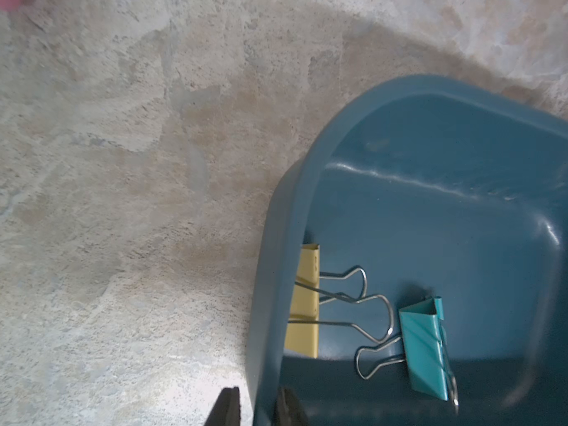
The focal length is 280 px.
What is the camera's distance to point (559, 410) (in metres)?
0.19

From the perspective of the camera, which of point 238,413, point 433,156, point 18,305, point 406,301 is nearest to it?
point 238,413

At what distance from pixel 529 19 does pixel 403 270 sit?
0.16 metres

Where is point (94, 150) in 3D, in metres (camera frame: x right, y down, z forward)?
(-0.080, -0.024, 0.114)

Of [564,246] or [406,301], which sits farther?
[564,246]

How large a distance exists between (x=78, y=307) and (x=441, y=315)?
0.641ft

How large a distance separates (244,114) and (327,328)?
114mm

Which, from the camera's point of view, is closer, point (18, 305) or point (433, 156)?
point (18, 305)

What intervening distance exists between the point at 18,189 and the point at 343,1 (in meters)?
0.17

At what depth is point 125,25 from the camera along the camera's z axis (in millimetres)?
116

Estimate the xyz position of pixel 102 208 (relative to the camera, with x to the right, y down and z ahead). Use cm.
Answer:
(-7.9, -0.1, 11.6)

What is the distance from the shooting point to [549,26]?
0.19 metres

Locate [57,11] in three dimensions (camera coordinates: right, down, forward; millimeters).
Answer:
(-89, -74, 108)

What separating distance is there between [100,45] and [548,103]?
259mm

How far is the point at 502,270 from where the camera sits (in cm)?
19.5

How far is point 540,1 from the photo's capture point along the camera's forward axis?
0.19 m

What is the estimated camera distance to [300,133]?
14.4 cm

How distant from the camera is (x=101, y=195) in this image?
0.12 m

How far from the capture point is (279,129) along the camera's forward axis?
141 mm

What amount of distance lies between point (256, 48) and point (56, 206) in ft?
0.36

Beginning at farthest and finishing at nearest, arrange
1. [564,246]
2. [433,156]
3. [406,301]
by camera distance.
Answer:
[564,246], [406,301], [433,156]

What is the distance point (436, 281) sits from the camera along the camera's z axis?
0.579ft
